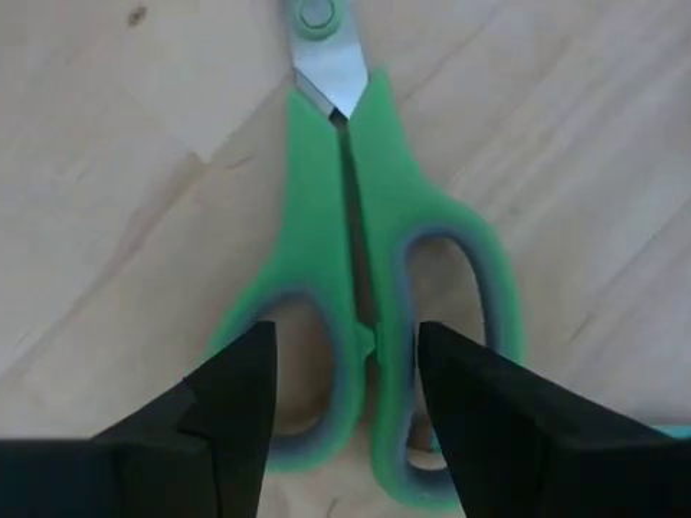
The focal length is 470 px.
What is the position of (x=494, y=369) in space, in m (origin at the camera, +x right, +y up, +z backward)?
(0.025, -0.019, -0.081)

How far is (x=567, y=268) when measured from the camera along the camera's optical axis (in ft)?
0.394

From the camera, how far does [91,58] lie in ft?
0.359

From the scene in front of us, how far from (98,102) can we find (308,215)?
0.196ft

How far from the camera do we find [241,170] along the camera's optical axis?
0.113m

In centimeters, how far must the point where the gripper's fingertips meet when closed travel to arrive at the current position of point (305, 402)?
2.1

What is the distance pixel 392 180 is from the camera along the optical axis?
0.105m

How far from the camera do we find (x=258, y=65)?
112mm

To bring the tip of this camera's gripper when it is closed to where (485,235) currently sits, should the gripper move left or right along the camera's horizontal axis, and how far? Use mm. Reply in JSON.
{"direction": "right", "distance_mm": 30}

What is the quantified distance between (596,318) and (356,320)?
0.201ft

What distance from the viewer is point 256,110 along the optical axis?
11.3cm

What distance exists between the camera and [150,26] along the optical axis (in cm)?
11.0

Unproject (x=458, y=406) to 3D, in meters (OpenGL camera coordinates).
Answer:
(0.020, -0.027, -0.086)

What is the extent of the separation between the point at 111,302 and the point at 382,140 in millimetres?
78

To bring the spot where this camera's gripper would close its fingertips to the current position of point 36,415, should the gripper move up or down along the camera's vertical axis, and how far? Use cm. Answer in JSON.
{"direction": "down", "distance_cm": 2.1}

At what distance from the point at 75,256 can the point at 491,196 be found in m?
0.105

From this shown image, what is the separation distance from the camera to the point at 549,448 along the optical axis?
0.061 meters

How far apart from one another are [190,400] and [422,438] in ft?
0.226

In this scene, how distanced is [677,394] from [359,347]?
83 millimetres

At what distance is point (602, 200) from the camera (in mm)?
120

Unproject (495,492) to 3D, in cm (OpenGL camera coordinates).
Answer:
(2.3, -3.7, -7.4)

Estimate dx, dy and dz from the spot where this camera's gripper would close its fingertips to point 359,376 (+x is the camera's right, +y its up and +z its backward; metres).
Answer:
(0.002, -0.007, 0.001)
